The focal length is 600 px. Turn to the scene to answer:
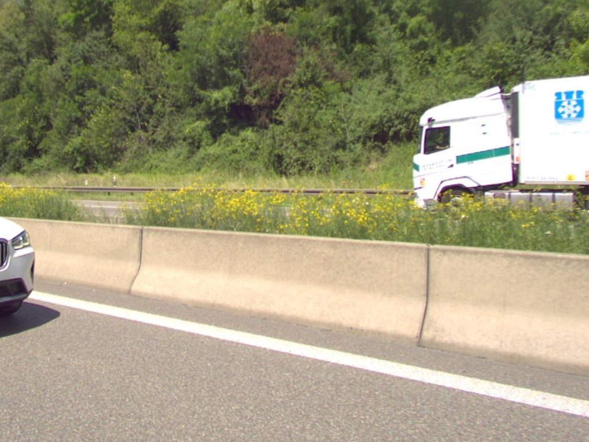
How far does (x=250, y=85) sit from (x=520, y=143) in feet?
91.9

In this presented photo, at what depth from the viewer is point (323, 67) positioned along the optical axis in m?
40.6

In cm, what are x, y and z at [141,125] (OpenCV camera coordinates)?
(-1161, -709, 4481)

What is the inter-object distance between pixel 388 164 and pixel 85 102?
2750 centimetres

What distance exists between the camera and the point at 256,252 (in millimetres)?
6425

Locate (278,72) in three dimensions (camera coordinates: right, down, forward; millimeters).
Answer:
(-1091, -9540, 40109)

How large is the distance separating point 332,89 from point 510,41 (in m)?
9.77

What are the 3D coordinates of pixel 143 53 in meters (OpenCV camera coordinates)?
(-12.44, -13.55, 48.31)

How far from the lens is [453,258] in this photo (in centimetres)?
547

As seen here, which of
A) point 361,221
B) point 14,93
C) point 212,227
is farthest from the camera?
point 14,93

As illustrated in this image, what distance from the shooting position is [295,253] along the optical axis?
6236 mm

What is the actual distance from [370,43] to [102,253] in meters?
40.8

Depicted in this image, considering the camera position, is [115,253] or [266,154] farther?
[266,154]

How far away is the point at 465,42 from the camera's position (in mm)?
45251

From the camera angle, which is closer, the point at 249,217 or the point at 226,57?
the point at 249,217

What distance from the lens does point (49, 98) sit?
50.0m

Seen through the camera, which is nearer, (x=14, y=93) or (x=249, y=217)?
(x=249, y=217)

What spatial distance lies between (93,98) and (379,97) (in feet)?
79.3

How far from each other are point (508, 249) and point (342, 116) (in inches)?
1352

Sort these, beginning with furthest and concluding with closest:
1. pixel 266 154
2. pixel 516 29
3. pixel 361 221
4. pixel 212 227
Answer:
1. pixel 266 154
2. pixel 516 29
3. pixel 212 227
4. pixel 361 221

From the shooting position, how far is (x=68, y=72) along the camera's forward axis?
165 ft

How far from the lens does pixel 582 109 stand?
1857 cm

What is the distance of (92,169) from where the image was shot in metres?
46.8
